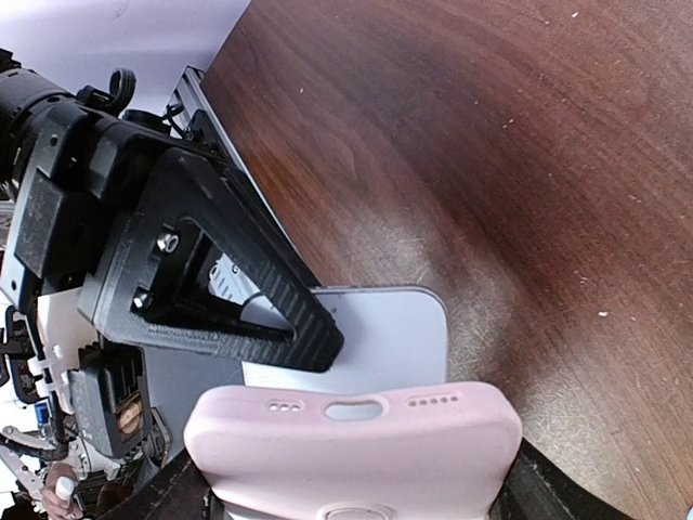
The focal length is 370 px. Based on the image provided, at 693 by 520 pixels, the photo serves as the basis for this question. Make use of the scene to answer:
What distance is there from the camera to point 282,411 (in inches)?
2.59

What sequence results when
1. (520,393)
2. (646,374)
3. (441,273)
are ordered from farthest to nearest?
(441,273)
(520,393)
(646,374)

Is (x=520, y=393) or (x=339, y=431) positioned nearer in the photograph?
(x=339, y=431)

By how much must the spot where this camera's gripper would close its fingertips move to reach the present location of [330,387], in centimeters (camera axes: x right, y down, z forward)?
(-0.8, -1.2, 2.2)

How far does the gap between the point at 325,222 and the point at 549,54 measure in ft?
0.71

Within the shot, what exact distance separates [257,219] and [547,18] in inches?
9.20

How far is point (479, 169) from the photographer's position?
226 mm

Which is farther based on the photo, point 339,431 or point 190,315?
point 190,315

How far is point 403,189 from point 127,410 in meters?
0.22

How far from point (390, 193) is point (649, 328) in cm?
19.8

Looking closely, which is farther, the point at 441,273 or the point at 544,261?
the point at 441,273

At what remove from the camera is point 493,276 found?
0.22 metres

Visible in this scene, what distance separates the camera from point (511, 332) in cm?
21.2

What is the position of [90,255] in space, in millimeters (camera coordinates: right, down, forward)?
(-79, -1, 92)

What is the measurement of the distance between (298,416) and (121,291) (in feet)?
0.23

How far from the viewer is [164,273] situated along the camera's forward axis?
0.339 ft

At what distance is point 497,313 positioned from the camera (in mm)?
218

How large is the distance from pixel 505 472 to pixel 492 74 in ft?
0.78

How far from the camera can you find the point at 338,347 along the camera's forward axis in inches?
4.36

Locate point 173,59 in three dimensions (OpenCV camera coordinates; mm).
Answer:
(-269, -299, 455)

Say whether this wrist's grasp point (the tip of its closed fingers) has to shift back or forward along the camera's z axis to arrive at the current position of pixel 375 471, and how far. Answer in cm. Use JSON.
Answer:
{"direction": "back", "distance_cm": 2.7}

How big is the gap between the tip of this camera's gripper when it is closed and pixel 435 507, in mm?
28

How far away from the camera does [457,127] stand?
0.769ft

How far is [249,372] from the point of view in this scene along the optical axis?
12.1cm

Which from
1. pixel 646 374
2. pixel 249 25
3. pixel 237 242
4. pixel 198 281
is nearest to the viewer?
pixel 237 242

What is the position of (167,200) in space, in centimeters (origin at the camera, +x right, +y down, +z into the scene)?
(-5.2, -1.6, 9.4)

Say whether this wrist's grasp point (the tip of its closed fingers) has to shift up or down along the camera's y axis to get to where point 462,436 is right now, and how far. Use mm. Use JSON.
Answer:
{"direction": "up", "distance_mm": 21}
